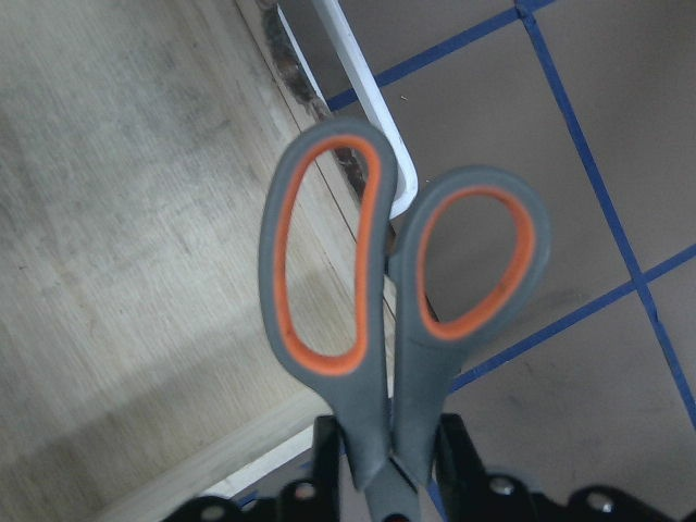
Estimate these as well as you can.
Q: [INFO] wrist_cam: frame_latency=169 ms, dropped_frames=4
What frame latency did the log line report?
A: The log line reported a frame latency of 169 ms.
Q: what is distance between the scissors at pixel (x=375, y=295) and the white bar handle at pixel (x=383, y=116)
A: 14.3 cm
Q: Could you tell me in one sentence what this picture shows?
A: A black gripper holds a pair of scissors with grey and orange handles above a pale wooden surface and a grey tiled floor with blue lines.
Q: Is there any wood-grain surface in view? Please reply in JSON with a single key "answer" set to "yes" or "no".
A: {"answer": "yes"}
